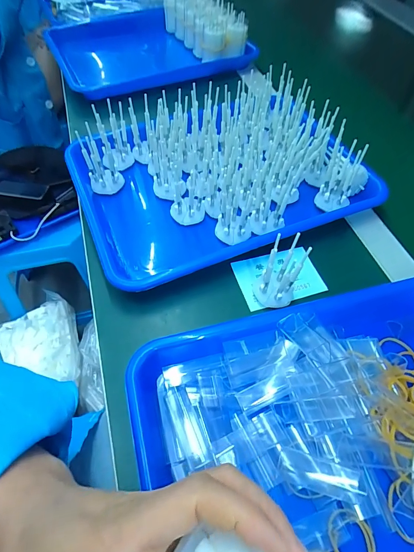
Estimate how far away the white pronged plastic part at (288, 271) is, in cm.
31.3
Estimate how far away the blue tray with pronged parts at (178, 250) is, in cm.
39.7
